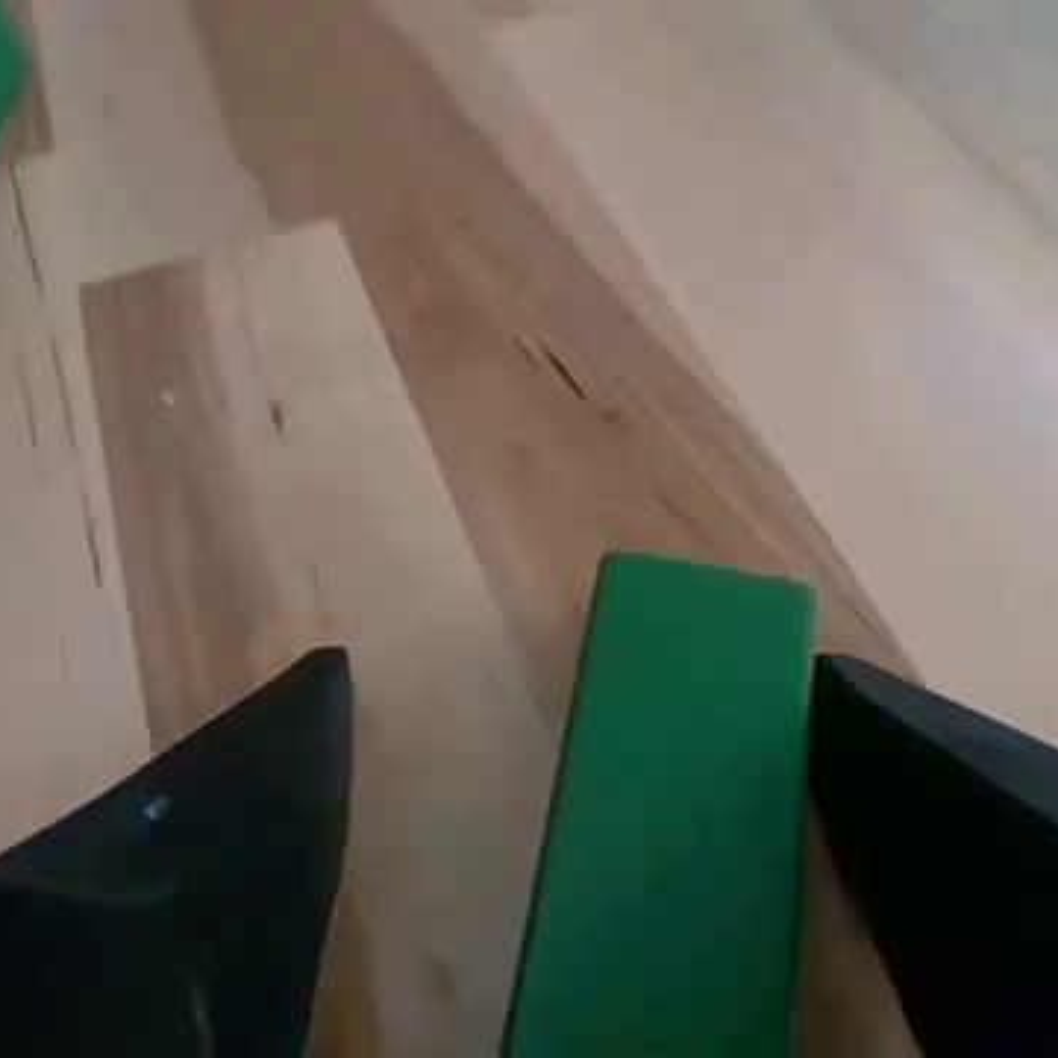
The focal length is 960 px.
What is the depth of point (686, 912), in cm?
8.3
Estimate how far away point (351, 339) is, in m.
0.14
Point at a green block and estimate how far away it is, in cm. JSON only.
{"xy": [656, 974], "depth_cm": 8.0}
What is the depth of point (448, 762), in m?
0.10
